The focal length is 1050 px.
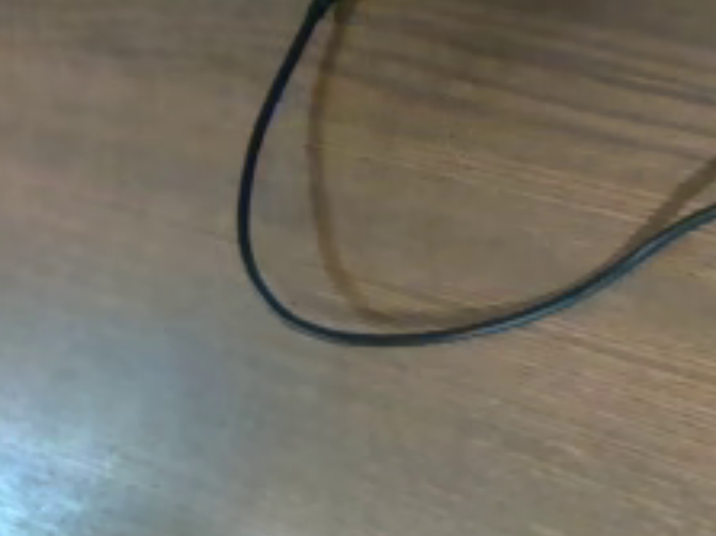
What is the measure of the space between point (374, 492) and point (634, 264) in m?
0.125

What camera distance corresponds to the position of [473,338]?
0.364 meters

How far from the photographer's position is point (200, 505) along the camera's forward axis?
1.355ft

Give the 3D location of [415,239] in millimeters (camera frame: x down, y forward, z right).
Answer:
(-10, 383, 22)

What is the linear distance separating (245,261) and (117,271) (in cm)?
7.4

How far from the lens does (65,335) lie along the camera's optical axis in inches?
18.13

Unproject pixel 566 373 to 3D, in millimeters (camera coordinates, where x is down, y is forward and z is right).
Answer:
(36, 345, 70)

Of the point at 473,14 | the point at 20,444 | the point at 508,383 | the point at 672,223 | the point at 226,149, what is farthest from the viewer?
the point at 20,444

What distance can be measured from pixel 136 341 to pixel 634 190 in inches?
8.33

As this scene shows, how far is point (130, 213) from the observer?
45.3 centimetres

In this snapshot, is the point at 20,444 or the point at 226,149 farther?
the point at 20,444

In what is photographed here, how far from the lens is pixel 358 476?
1.247ft

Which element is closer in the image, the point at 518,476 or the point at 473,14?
the point at 518,476

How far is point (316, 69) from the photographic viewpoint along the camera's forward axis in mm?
416

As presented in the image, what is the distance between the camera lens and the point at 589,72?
0.357 m

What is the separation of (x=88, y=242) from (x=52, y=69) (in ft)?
0.265

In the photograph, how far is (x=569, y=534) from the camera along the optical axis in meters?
0.336

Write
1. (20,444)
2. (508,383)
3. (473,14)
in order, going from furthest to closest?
(20,444), (473,14), (508,383)

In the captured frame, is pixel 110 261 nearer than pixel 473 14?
No

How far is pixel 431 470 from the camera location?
36.5 centimetres

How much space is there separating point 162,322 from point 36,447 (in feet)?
0.261

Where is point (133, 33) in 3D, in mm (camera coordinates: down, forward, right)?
(-96, 466, -90)

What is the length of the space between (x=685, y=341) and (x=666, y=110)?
0.078 metres
